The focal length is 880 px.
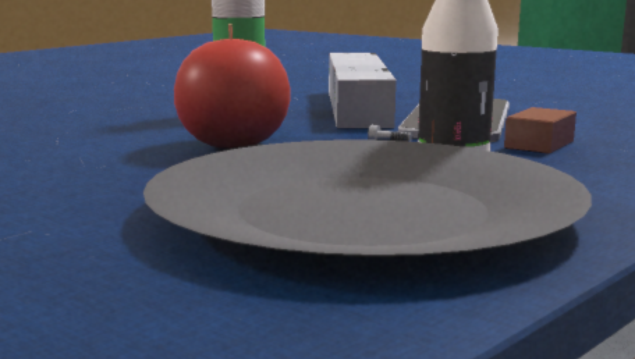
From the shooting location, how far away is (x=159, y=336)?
320 mm

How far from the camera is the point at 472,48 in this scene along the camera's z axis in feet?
1.82

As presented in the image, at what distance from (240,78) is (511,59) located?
2.130ft

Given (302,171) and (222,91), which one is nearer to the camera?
(302,171)

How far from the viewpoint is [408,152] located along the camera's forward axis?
560 millimetres

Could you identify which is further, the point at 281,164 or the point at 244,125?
the point at 244,125

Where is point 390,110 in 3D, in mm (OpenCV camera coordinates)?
(57, -54, 703)

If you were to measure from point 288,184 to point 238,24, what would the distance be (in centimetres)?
25.1

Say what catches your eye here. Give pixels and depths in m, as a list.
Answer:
- box [361, 91]: 0.699 m
- block [539, 130]: 0.618 m
- plate [366, 196]: 0.494 m
- bottle [458, 61]: 0.556 m

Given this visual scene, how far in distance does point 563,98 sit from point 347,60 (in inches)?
8.27

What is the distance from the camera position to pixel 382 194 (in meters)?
0.50

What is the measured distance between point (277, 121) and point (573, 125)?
21.4 centimetres

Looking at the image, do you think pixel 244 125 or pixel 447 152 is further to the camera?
pixel 244 125

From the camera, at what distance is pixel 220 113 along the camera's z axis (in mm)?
595

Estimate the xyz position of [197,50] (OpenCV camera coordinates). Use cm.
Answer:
(-8.4, -8.9, 61.4)

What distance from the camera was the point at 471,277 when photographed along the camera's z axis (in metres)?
0.38

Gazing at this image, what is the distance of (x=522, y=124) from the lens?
2.047 ft

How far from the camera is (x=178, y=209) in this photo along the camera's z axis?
0.43 meters
